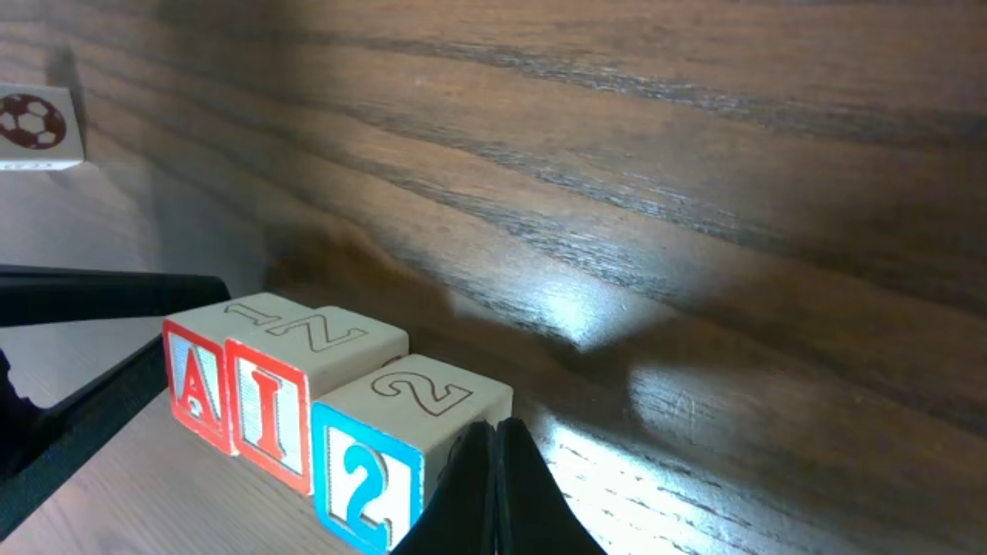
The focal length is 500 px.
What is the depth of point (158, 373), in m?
0.139
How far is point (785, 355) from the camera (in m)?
0.077
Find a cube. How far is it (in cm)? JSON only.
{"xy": [389, 423], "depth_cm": 9.0}
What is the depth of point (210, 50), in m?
0.146
